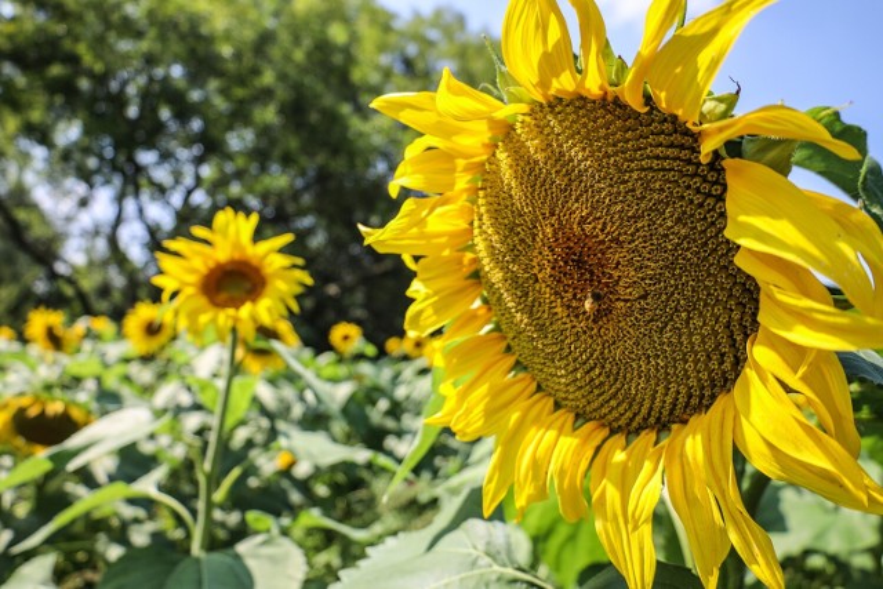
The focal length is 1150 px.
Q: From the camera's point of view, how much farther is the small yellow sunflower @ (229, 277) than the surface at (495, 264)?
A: By about 56 cm.
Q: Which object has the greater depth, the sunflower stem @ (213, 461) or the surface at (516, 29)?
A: I think the sunflower stem @ (213, 461).
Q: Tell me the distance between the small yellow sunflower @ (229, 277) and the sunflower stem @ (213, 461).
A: They're about 28 cm apart.
